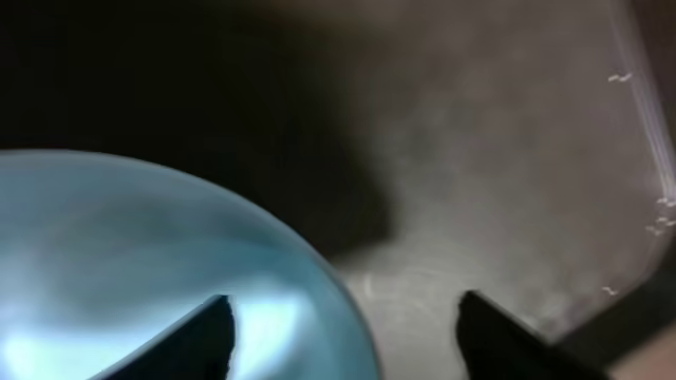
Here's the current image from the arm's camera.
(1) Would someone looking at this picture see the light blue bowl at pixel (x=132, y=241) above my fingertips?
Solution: yes
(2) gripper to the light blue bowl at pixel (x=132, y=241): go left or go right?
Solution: left
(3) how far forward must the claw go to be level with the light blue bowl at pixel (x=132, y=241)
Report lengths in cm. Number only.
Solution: 0.9
